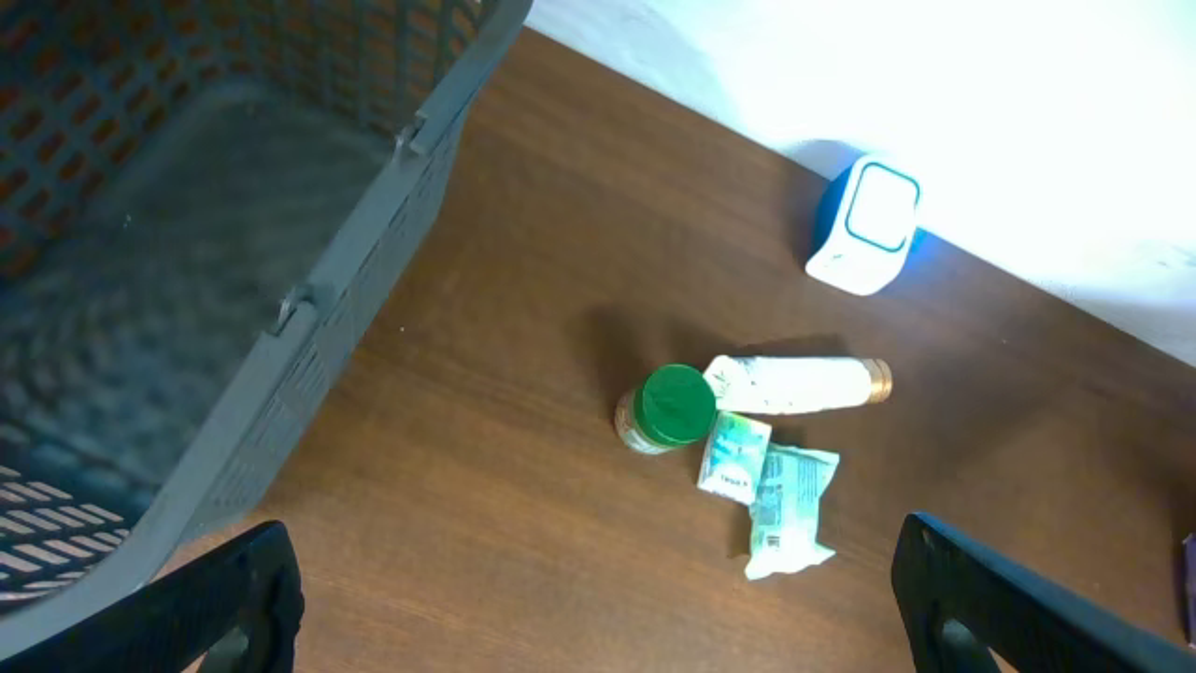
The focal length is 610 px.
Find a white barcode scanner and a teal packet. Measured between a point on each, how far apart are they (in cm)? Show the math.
White barcode scanner: pixel (866, 223), depth ≈ 63.9 cm
Teal packet: pixel (737, 445), depth ≈ 56.0 cm
Gap in the image plane ≈ 26.9 cm
Depth gap = 63.9 − 56.0 = 7.9 cm
Distance = √(gap in the image plane² + depth gap²) = √(26.9² + 7.9²) = 28.0 cm
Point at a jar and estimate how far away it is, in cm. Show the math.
Location: (666, 410)
Edge pixels: (645, 382), (686, 444)
Apparent span = √((686 − 645)² + (444 − 382)²) = 74 px
True span ≈ 6.1 cm
Depth = focal length × true span ÷ apparent span = 610 × 6.1 ÷ 74 = 50.3 cm
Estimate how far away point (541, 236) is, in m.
0.612
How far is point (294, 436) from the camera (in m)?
0.453
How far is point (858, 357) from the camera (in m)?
0.669
